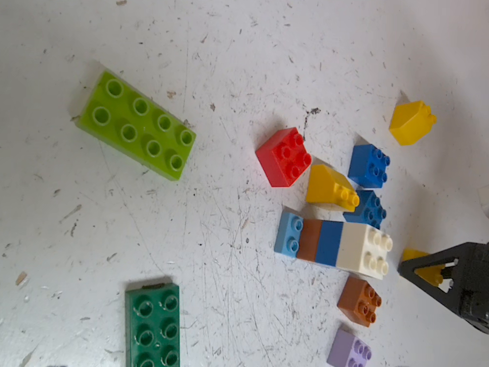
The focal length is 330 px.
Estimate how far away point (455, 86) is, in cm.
46.4
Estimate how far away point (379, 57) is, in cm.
34.9
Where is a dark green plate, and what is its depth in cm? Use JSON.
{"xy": [152, 344], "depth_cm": 19.4}
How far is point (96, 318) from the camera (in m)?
0.185
